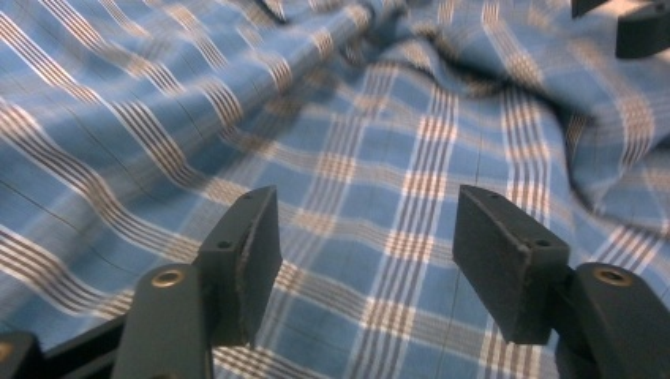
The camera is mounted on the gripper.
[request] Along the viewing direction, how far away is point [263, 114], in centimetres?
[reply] approx. 19.3 centimetres
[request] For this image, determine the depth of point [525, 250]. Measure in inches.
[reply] approx. 2.8 inches
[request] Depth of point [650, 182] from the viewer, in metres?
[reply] approx. 0.191 metres
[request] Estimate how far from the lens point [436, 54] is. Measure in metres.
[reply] approx. 0.229 metres
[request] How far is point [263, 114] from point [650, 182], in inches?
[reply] approx. 8.7 inches
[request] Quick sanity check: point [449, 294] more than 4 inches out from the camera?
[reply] yes
